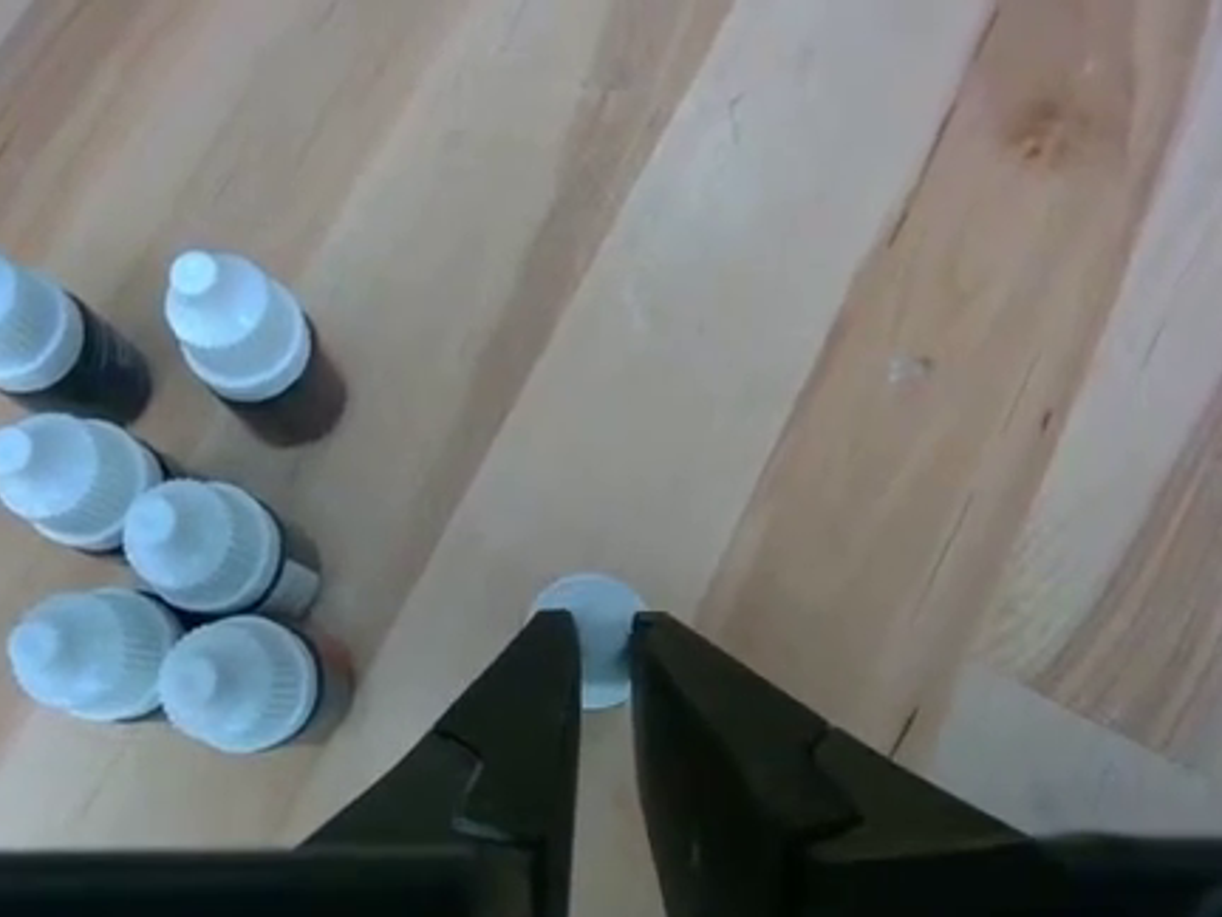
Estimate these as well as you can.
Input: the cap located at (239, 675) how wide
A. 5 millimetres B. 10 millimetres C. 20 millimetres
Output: C
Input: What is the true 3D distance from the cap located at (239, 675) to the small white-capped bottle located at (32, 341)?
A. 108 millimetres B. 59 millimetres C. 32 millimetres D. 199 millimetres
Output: B
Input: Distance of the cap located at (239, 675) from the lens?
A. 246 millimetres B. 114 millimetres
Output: B
